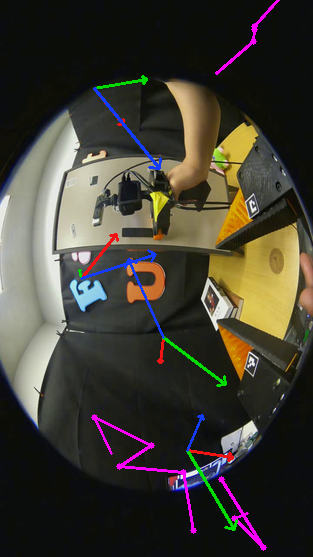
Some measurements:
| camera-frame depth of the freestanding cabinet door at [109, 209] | 39.8cm |
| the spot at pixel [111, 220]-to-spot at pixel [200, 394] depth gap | 8.4cm |
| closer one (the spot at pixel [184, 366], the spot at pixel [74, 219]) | the spot at pixel [74, 219] |
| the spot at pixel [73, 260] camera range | 87.5cm |
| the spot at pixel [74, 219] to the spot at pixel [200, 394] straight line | 99.0cm |
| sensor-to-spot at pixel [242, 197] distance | 7.6cm |
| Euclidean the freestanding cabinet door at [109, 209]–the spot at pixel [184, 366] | 85.2cm |
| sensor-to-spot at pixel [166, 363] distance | 68.9cm |
